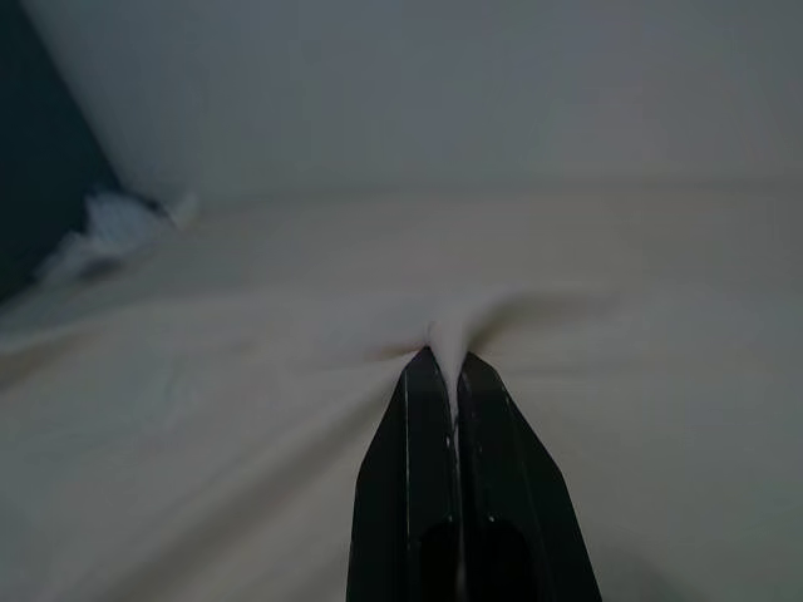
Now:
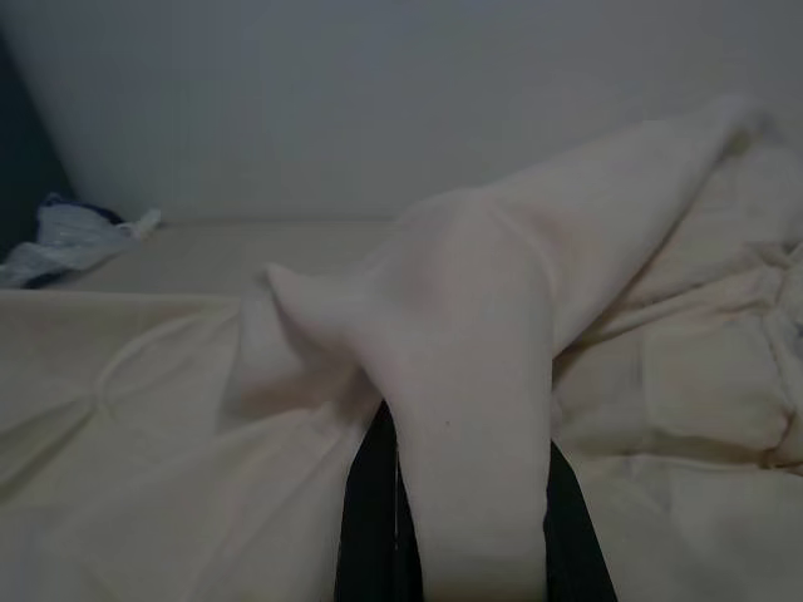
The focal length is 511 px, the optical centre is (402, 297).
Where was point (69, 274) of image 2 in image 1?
[112, 265]
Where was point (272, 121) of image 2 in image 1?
[291, 95]
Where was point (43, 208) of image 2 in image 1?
[89, 199]
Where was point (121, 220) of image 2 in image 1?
[159, 204]
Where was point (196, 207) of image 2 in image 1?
[227, 189]
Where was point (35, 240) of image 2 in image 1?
[83, 230]
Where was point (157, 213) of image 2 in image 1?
[192, 198]
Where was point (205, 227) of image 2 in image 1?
[237, 208]
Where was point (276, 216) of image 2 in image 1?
[303, 192]
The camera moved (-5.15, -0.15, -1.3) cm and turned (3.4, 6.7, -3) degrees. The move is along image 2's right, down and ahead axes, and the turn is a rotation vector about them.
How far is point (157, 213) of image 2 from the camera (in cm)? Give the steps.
In image 1: (192, 198)
Lens distortion: small
Without the rotation = (192, 198) rotated by (-3.4, -6.7, 3) degrees = (126, 212)
Shift in x = 126 - 157 = -31 px
Pixels from centre = 126 - 402 = -276 px
Depth = (focal length * move right - pixels from centre * move ahead) / shift = (511 * (-5.15) - (-276) * (-1.3)) / (-31) = (-2631.65 - 358.8) / (-31) = -2990.45 / (-31) = 96.5 cm
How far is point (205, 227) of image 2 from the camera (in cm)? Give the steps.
In image 1: (237, 208)
Lens distortion: small
Without the rotation = (237, 208) rotated by (-3.4, -6.7, 3) degrees = (174, 225)
Shift in x = 174 - 205 = -31 px
Pixels from centre = 174 - 402 = -228 px
Depth = (focal length * move right - pixels from centre * move ahead) / shift = (511 * (-5.15) - (-228) * (-1.3)) / (-31) = (-2631.65 - 296.4) / (-31) = -2928.05 / (-31) = 94.5 cm
